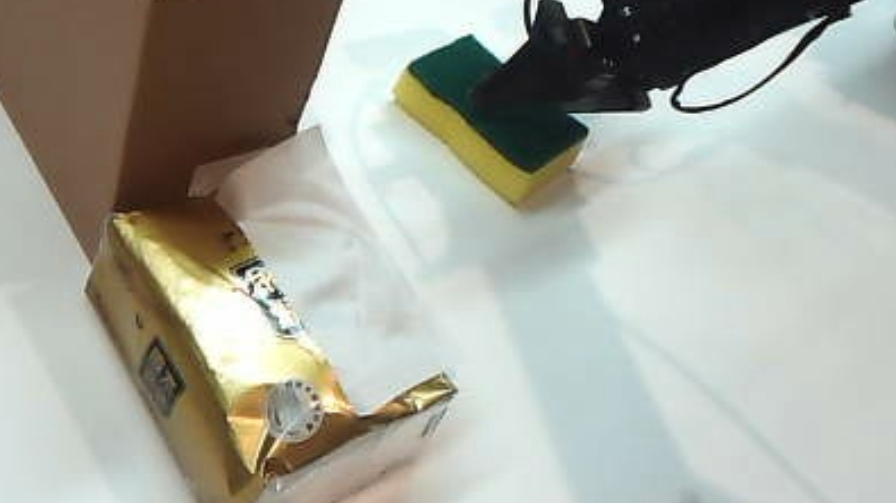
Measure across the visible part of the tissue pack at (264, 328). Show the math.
Real size ≈ 13.7 cm
Edges: (195, 200), (351, 489)
Size in the image = sqrt((351 - 195)^2 + (489 - 200)^2) = 328 px
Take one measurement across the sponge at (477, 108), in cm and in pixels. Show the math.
Real size ≈ 11.0 cm
Edges: (415, 59), (559, 174)
Size in the image = sqrt((559 - 415)^2 + (174 - 59)^2) = 184 px
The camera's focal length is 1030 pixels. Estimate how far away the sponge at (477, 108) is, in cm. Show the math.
Depth = focal length * real size / size in the image = 1030 * 11.0 / 184 = 61.6 cm
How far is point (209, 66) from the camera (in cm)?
40.6
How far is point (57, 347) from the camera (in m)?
0.445
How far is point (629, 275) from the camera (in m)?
0.595
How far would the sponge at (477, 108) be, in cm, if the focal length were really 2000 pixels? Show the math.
Depth = focal length * real size / size in the image = 2000 * 11.0 / 184 = 119.6 cm
